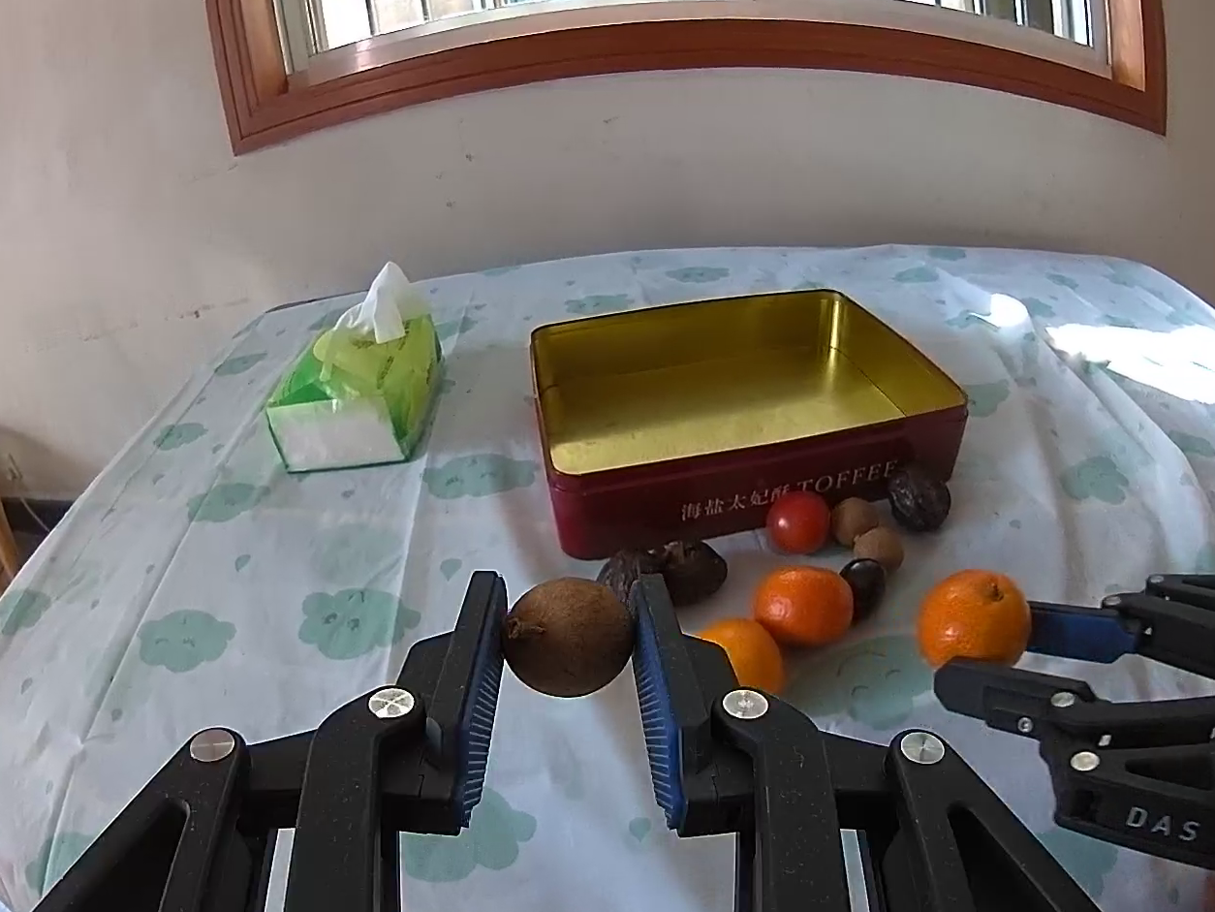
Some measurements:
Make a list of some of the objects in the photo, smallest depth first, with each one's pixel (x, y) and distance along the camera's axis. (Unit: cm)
black oval fruit: [865, 578], 22.7 cm
black oval fruit: [692, 572], 25.2 cm
black oval fruit: [919, 500], 25.5 cm
red tomato: [798, 521], 26.1 cm
green tissue box: [351, 399], 35.6 cm
red tin box: [657, 425], 37.7 cm

